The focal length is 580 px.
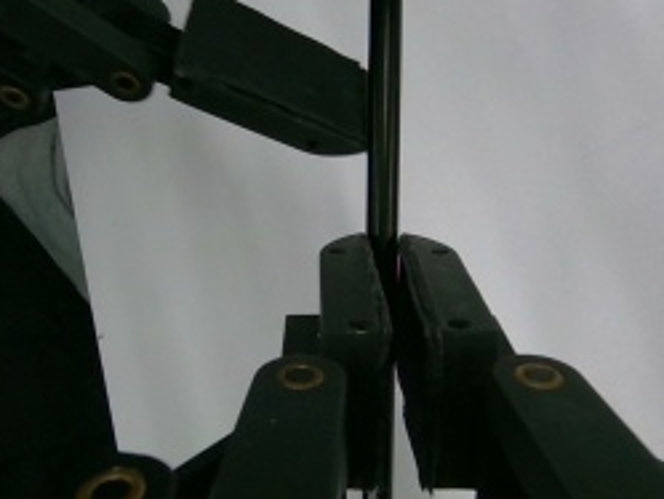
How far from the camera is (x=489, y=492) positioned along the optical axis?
7.4cm

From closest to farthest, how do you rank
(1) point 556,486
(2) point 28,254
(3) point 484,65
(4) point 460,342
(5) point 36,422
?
(1) point 556,486 < (4) point 460,342 < (3) point 484,65 < (5) point 36,422 < (2) point 28,254

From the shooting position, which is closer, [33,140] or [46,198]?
[46,198]

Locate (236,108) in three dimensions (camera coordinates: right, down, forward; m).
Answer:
(-0.018, -0.026, 0.108)

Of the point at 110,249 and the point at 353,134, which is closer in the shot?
the point at 353,134

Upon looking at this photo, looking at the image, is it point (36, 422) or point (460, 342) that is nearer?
point (460, 342)

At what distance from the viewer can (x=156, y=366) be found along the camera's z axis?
21.1 cm

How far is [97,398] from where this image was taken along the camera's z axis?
0.279 meters

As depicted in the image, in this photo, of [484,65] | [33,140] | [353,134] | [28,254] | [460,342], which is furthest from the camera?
[33,140]

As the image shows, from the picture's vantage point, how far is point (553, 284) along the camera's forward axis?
190mm

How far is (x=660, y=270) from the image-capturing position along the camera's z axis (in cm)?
18.4

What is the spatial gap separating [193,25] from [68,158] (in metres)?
0.148

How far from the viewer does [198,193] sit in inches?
8.64

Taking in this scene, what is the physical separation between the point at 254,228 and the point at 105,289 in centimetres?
6.2

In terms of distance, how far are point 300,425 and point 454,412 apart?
2.4cm

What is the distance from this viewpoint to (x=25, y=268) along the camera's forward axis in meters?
0.294

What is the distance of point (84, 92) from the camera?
237 millimetres

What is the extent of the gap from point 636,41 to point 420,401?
176 millimetres

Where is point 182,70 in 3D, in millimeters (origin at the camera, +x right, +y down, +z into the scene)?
(-27, -32, 105)

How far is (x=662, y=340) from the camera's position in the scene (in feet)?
0.592

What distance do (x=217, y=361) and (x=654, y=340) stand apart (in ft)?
0.476

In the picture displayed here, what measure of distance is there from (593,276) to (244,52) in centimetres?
13.8

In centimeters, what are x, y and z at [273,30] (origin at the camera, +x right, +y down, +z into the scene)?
(-1.1, -4.1, 10.9)
